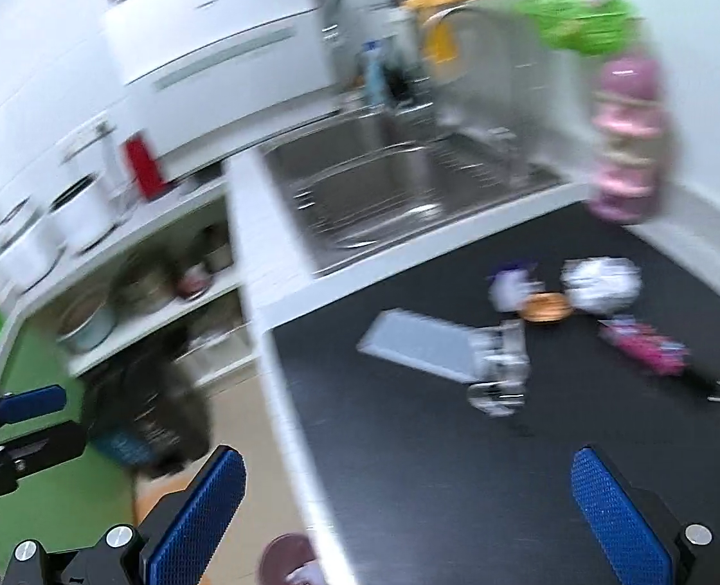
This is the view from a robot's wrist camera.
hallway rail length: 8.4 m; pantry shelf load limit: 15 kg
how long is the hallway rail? The hallway rail is 8.4 m long.
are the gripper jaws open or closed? The gripper jaws are open.
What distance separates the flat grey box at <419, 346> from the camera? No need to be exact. The estimated depth of the flat grey box at <419, 346> from the camera is 0.34 m.
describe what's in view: A blurry wrist-camera view of a kitchen with a steel sink, a black work surface holding a few small items, and open shelves with pots to the left.
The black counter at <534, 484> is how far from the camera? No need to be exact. In camera coordinates, the black counter at <534, 484> has a depth of 0.23 m.
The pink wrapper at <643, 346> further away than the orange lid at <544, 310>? nope
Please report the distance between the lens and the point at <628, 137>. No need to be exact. The point at <628, 137> appears at a camera distance of 0.35 m.
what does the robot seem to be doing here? Probably tidying or picking up countertop items
